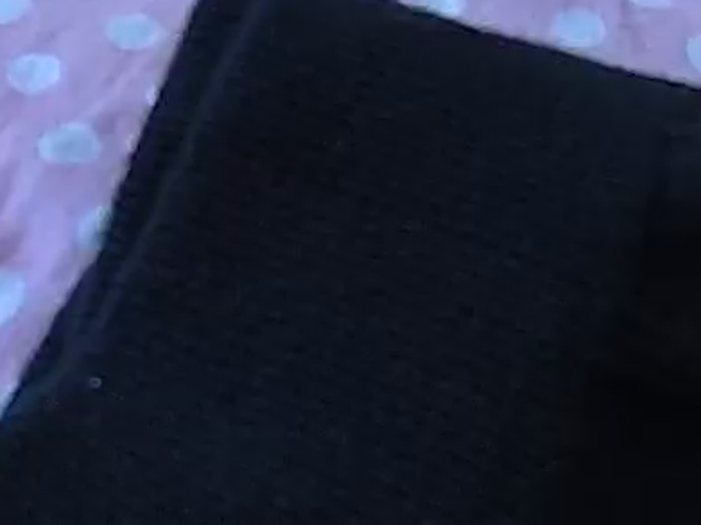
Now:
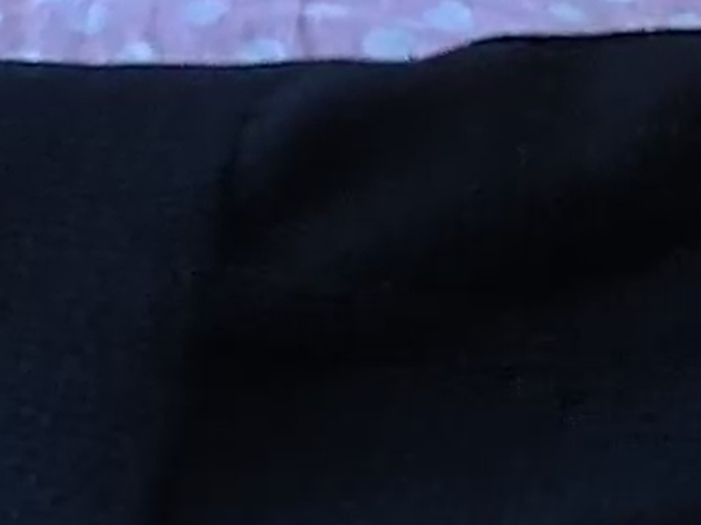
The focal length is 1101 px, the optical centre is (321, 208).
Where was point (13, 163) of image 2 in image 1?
[401, 139]
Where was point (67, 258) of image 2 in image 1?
[463, 269]
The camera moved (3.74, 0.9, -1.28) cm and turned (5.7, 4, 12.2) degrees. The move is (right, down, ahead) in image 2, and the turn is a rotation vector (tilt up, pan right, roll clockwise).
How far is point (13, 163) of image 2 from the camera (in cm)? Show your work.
Same point in image 1: (401, 139)
Lens distortion: too large to triangulate
Depth ≈ 13.0 cm
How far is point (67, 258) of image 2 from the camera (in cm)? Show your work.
Same point in image 1: (463, 269)
Lens distortion: small
Corrected for the turn = (463, 269) rotated by (-5.7, -4, -12.2) degrees = (408, 355)
Disparity in x = 408 - 67 = 341 px
Pixels from centre = 408 - 321 = 87 px
Depth = (focal length * move right - pixels from centre * move ahead) / disparity = (1101 * 3.74 - 87 * (-1.28)) / 341 = (4117.74 - (-111.36)) / 341 = 4229.1 / 341 = 12.4 cm
